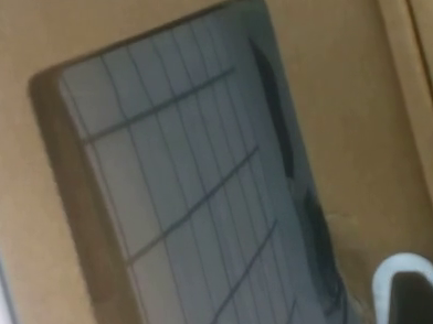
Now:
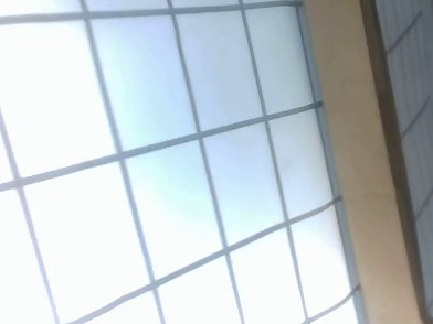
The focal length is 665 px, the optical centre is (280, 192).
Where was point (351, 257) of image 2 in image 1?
out of view
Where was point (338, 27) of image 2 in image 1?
[27, 219]
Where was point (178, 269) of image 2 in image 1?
out of view
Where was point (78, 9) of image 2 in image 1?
out of view
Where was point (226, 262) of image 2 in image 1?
out of view
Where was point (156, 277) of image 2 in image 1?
out of view
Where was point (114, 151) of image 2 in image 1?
out of view
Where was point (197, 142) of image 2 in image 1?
out of view
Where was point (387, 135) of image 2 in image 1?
out of view
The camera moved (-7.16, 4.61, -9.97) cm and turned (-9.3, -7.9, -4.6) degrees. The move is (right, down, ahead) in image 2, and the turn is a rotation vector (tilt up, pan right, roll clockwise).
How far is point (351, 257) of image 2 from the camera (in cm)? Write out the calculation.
Same point in image 1: out of view, so can't triangulate
Depth by eye ~ 34.5 cm
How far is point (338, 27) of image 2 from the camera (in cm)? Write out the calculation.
Same point in image 1: (27, 219)
Lens distortion: small
Without the rotation = (27, 219) rotated by (9.3, 7.9, 4.6) degrees = (129, 96)
Disparity in x = 129 - 338 = -209 px
Pixels from centre = 129 - 280 = -151 px
Depth = (focal length * move right - pixels from centre * move ahead) / disparity = (665 * (-7.16) - (-151) * (-9.97)) / (-209) = (-4761.4 - 1505.47) / (-209) = -6266.87 / (-209) = 30.0 cm
